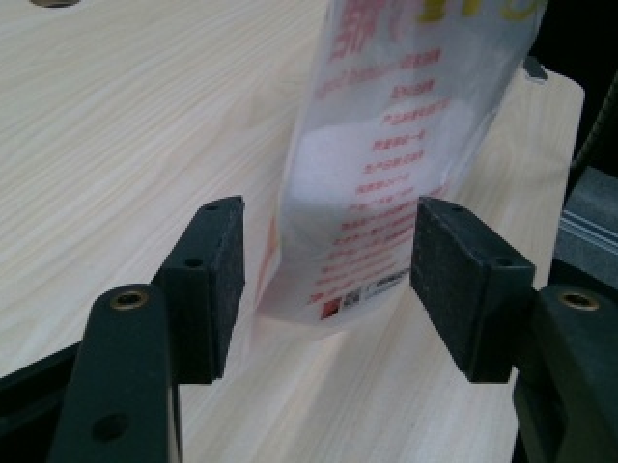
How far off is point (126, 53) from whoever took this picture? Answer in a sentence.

The estimated depth of point (126, 53) from the camera is 0.377 m.

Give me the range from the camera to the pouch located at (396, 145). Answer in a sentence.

The distance between the camera and the pouch located at (396, 145) comes out to 0.115 m.

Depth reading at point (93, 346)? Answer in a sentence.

The range from the camera to point (93, 346) is 0.061 m.

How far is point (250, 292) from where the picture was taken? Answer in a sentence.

From the viewpoint of this photo, point (250, 292) is 0.241 m away.

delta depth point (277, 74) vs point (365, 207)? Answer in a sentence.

Depth-wise, point (277, 74) exceeds point (365, 207) by 0.266 m.

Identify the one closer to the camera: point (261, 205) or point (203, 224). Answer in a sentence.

Of point (261, 205) and point (203, 224), the shallower in depth is point (203, 224).

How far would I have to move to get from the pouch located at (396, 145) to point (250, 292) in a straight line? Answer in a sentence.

The direct distance between the pouch located at (396, 145) and point (250, 292) works out to 0.151 m.

